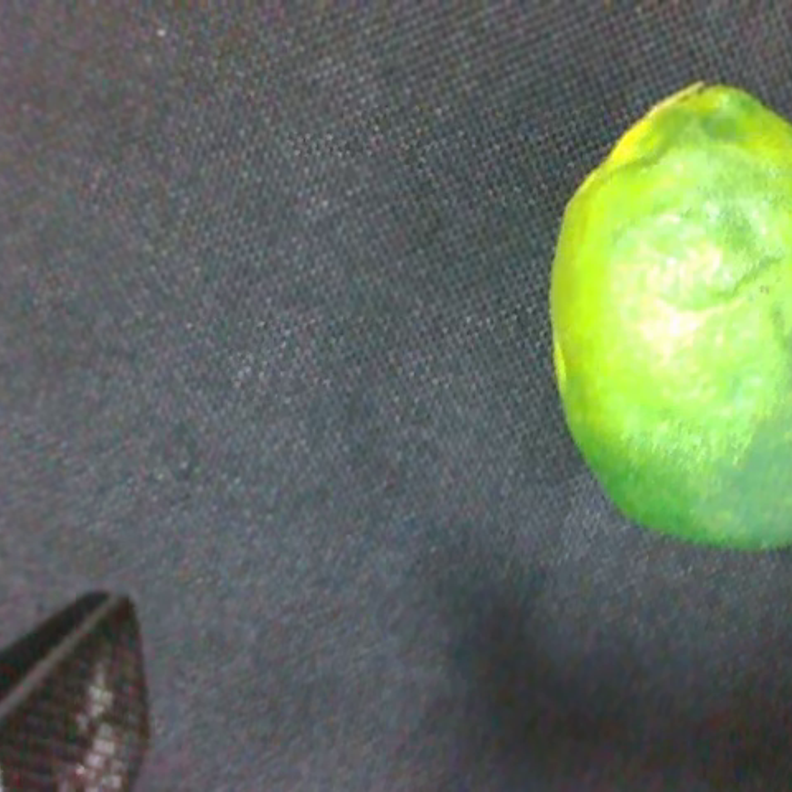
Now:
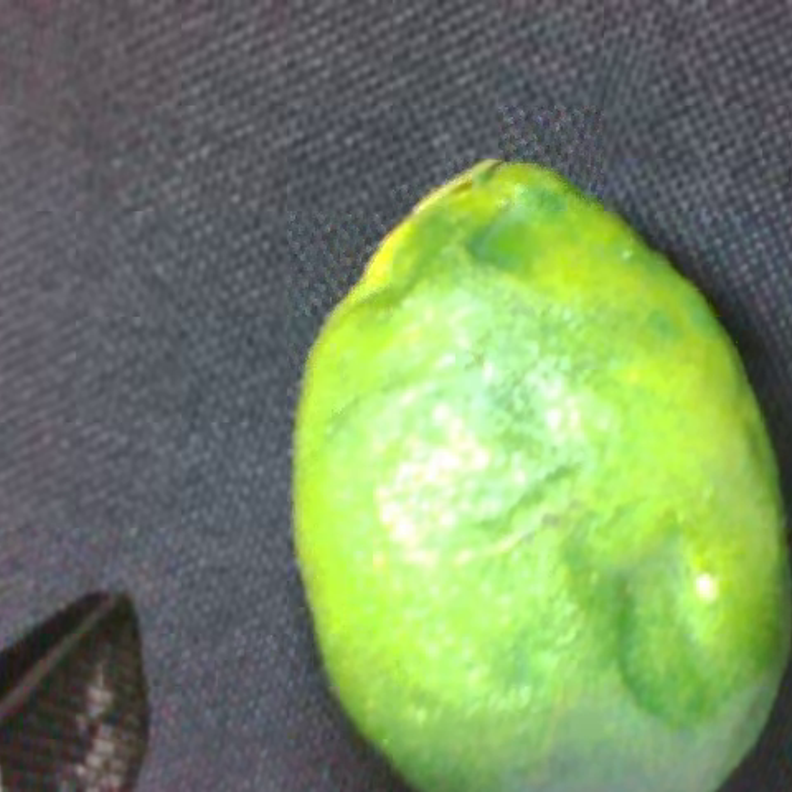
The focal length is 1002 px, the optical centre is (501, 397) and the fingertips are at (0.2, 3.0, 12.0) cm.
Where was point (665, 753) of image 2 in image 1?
out of view
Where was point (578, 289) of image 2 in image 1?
[774, 155]
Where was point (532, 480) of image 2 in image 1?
[751, 265]
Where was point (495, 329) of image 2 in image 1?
[725, 174]
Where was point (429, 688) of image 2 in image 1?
[674, 406]
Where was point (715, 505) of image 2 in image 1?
out of view
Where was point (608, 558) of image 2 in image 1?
out of view
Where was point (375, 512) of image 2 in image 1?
[645, 290]
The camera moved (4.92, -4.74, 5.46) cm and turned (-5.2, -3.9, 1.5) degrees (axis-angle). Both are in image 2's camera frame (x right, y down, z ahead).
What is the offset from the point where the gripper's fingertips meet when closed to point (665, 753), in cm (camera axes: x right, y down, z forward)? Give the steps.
Match in image 1: out of view, so can't triangulate
Estimated depth ≈ 11.9 cm
Right of the camera = (x - centre x) × depth / focal length = (665 - 501) × 11.9 / 1002 = 1.9 cm
Down from the camera = (y - centre y) × depth / focal length = (753 - 397) × 11.9 / 1002 = 4.2 cm
From the fingertips = (right, down, depth) - fingertips = (1.9, 4.2, 11.9) - (0.2, 3.0, 12.0) = (1.7, 1.2, -0.1) cm
Is that point where the fingertips would close? maybe
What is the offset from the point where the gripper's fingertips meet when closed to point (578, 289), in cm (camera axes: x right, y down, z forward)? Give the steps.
Match in image 1: (774, 155)
Lens distortion: small
With the camera's turn undone = (774, 155) rotated by (5.2, 3.9, -1.5) degrees = (849, 41)
Parallax in x = 849 - 578 = 271 px
Pixels from centre = 849 - 501 = 348 px
Depth = (focal length × move right - pixels from centre × move ahead) / parallax = (1002 × 4.92 - 348 × 5.46) / 271 = (4929.84 - 1900.08) / 271 = 3029.76 / 271 = 11.2 cm
Right of the camera = (x - centre x) × depth / focal length = (578 - 501) × 11.2 / 1002 = 0.9 cm
Down from the camera = (y - centre y) × depth / focal length = (289 - 397) × 11.2 / 1002 = -1.2 cm
From the fingertips = (right, down, depth) - fingertips = (0.9, -1.2, 11.2) - (0.2, 3.0, 12.0) = (0.7, -4.2, -0.8) cm
Is that point where the fingertips would close? no
